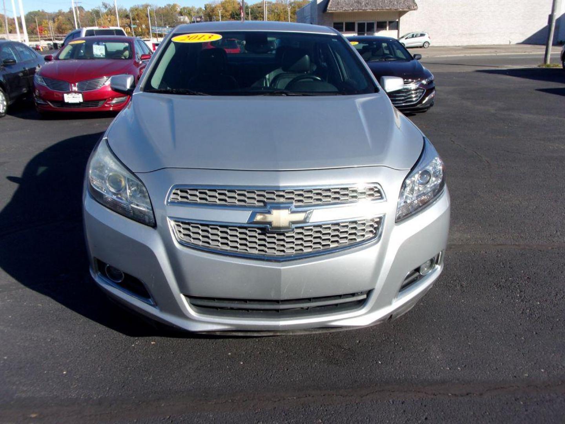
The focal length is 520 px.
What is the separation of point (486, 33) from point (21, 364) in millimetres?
53620

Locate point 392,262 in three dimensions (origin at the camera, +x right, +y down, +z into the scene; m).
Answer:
(0.55, 0.25, 2.58)

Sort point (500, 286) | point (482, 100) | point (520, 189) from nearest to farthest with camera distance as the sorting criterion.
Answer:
point (500, 286)
point (520, 189)
point (482, 100)

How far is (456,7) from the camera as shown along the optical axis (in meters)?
48.4

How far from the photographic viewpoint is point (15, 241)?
14.1 feet

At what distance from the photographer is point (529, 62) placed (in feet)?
82.3

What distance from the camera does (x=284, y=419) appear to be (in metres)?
2.43

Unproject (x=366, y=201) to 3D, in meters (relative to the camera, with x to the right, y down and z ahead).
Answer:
(0.41, -0.05, 2.54)

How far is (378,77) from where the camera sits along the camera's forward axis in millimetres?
10320

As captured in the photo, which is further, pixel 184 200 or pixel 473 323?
pixel 473 323

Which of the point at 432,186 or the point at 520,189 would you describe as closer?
the point at 432,186

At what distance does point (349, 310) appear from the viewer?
264 cm

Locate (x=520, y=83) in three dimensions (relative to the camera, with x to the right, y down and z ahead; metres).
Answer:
(7.24, -3.92, 15.70)

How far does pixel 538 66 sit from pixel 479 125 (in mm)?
14705

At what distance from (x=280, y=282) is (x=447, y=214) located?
1078 mm

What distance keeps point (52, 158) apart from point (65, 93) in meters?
3.29

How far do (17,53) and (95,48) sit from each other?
6.44ft

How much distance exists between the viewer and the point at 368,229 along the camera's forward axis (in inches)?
100

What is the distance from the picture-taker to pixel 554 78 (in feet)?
55.6

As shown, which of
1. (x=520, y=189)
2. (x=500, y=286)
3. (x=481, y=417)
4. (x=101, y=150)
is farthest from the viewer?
(x=520, y=189)

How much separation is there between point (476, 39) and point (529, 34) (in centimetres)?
502

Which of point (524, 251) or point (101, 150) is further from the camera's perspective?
point (524, 251)

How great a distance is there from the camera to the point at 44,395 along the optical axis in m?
2.55
